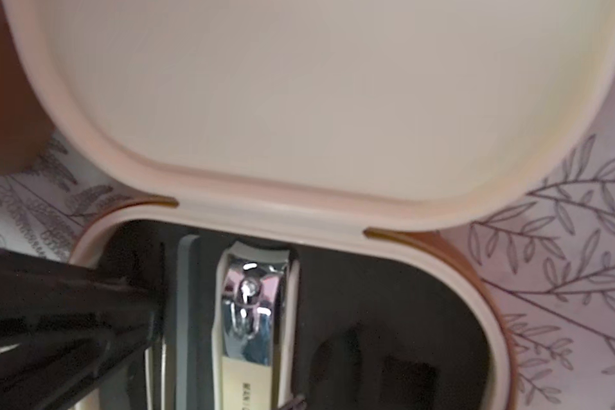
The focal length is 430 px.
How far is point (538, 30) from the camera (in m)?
0.071
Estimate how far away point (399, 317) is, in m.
0.096
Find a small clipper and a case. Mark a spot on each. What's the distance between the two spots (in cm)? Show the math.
Small clipper: at (255, 297), depth ≈ 9.9 cm
Case: at (328, 63), depth ≈ 7.6 cm
Difference in the image plane ≈ 4.2 cm
Depth difference = 9.9 − 7.6 = 2.3 cm
Total distance = √(difference in the image plane² + depth difference²) = √(4.2² + 2.3²) = 4.8 cm
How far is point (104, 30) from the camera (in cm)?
8.1
